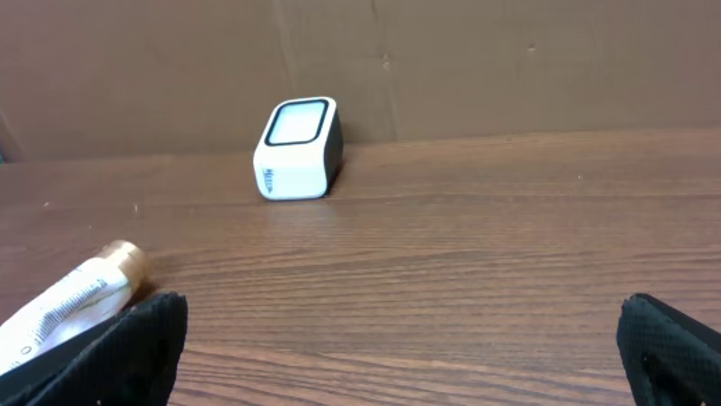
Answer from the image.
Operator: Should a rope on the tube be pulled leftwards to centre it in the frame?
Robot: No.
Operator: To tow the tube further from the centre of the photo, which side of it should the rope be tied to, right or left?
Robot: Left.
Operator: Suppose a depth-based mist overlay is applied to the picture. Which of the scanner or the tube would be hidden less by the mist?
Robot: The tube.
